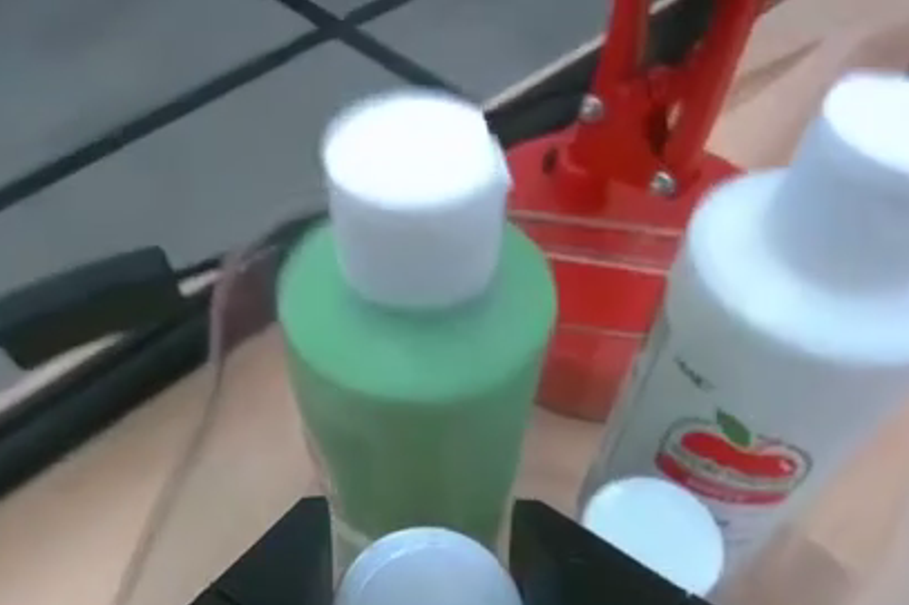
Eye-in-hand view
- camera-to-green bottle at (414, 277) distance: 111 mm
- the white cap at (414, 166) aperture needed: 26 mm
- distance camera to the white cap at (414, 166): 102 mm
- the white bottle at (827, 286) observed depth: 118 mm
